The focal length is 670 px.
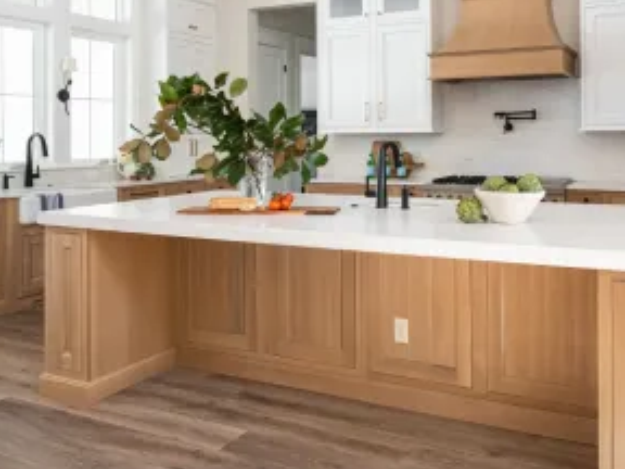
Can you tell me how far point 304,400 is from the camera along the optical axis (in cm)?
315

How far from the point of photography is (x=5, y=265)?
495 centimetres

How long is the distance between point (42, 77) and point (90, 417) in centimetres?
346

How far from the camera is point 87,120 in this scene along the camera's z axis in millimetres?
6093

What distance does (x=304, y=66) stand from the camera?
7842mm

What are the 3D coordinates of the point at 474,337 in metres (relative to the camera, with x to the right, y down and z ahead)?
(0.67, 0.41, 2.79)

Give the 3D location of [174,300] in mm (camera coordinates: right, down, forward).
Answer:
(-667, 303, 3625)

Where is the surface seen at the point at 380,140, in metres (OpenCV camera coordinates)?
(0.63, -0.86, 5.99)

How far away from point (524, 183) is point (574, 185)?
2.64m

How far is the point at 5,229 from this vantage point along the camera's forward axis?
4912 mm

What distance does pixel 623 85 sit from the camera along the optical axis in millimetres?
4457

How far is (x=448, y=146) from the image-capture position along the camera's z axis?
18.4 ft

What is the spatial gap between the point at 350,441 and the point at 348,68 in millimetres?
3604

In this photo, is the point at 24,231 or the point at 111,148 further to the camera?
the point at 111,148

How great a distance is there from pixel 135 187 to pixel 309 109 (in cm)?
296

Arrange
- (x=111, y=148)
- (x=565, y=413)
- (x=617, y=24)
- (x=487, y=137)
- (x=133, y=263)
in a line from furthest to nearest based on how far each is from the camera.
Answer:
(x=111, y=148) > (x=487, y=137) > (x=617, y=24) > (x=133, y=263) > (x=565, y=413)

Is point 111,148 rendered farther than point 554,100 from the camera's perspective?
Yes

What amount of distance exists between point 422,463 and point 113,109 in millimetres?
4797

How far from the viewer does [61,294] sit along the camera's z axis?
3262mm

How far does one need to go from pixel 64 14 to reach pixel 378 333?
414 centimetres

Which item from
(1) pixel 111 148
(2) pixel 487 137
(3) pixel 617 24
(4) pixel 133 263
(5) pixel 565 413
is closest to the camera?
(5) pixel 565 413

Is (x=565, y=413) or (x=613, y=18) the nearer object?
(x=565, y=413)

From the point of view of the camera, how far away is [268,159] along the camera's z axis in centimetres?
294
